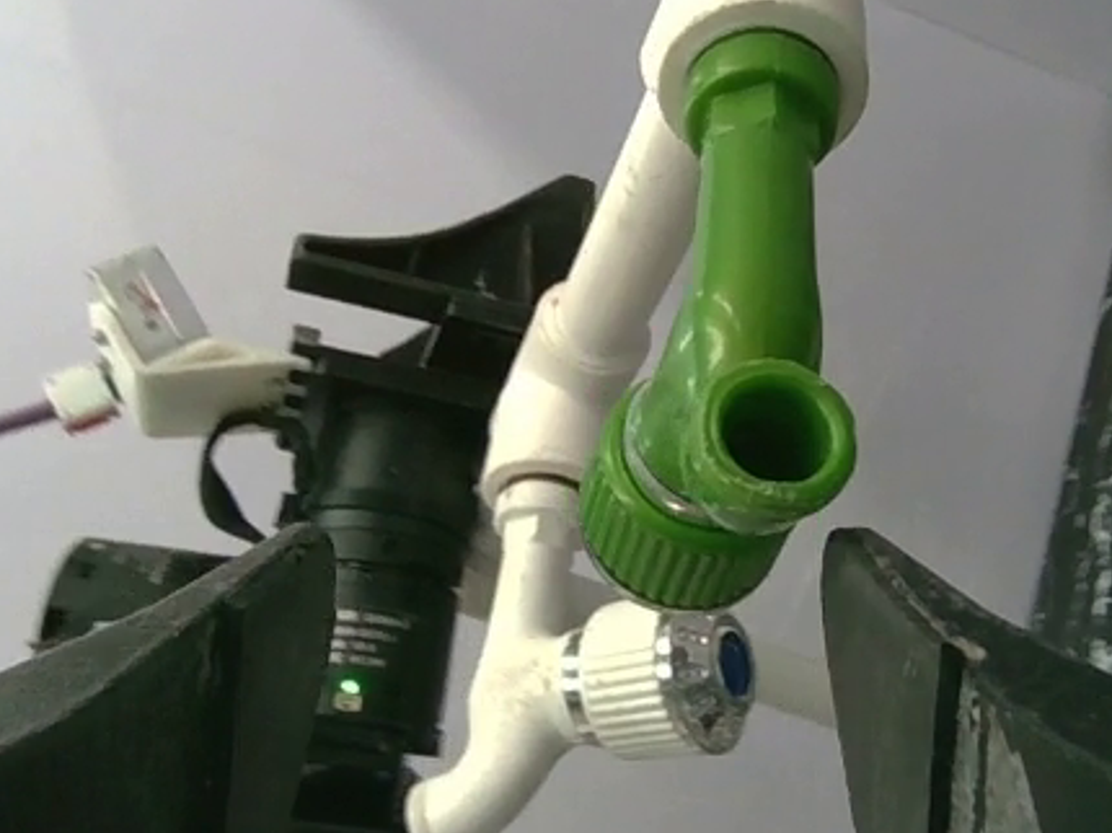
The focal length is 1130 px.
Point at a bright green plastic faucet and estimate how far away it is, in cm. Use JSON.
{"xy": [725, 459], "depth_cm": 13.9}
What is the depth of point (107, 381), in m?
0.378
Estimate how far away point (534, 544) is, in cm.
30.2
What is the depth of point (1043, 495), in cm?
80.6
